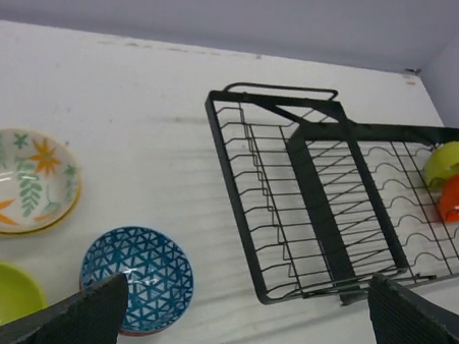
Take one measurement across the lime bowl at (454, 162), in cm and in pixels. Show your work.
True size: about 5.9 cm
Opposite edges: (443, 144), (457, 173)
Apparent size = sqrt((457 - 443)^2 + (173 - 144)^2) = 32 px
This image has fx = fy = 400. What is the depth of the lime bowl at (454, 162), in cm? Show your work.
Distance = focal length * true size / apparent size = 400 * 5.9 / 32 = 73.8 cm
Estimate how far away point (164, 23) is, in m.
0.652
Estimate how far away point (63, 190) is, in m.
0.447
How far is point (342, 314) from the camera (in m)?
0.581
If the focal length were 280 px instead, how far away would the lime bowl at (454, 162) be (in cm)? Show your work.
Distance = focal length * true size / apparent size = 280 * 5.9 / 32 = 51.6 cm
